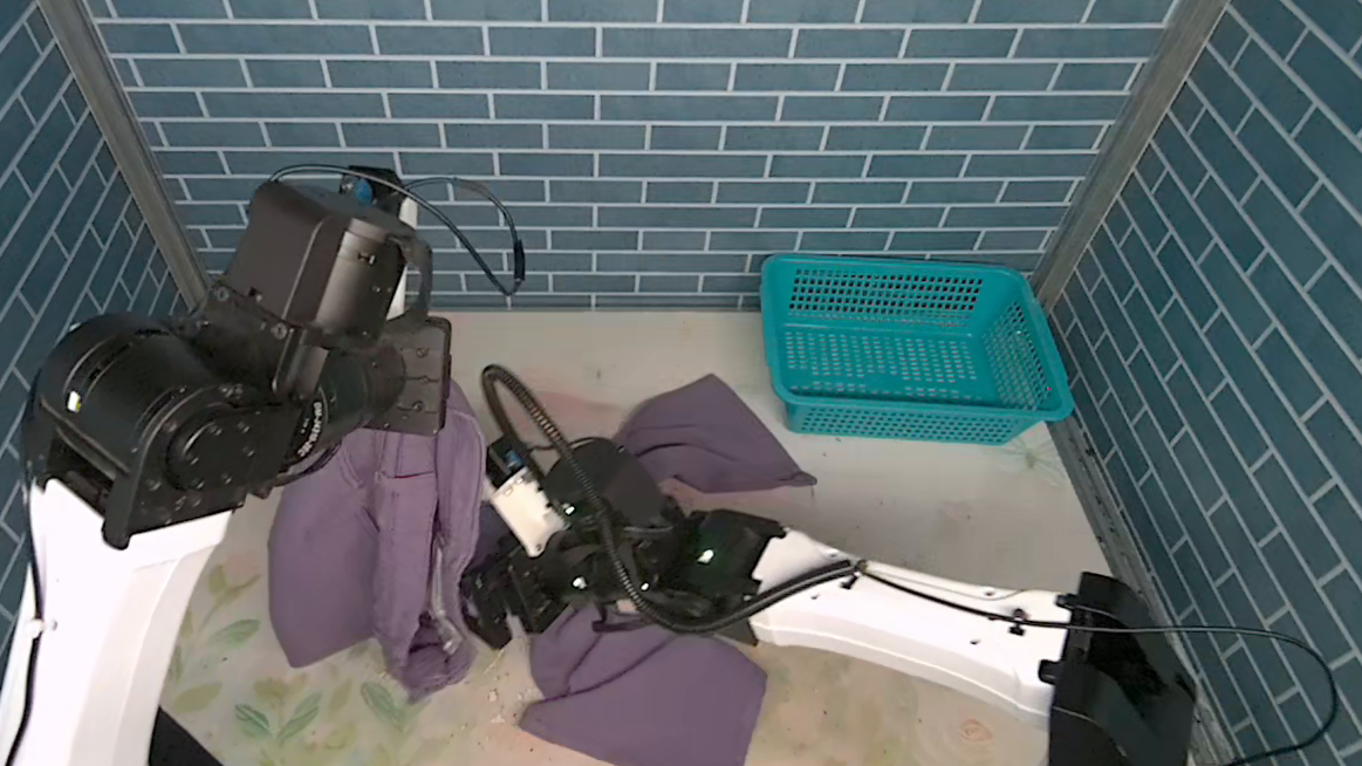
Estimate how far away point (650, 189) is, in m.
1.11
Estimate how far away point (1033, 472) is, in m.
1.07
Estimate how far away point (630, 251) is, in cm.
118.9
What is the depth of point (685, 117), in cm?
102.6
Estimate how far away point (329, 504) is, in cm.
69.1
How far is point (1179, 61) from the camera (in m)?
0.96
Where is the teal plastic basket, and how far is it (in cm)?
(857, 349), 118.9 cm
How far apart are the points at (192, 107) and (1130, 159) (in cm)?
112.9
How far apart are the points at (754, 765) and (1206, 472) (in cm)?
58.1
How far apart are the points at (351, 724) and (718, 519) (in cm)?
48.6
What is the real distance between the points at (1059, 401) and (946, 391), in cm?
15.7
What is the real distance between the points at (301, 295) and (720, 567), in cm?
33.5
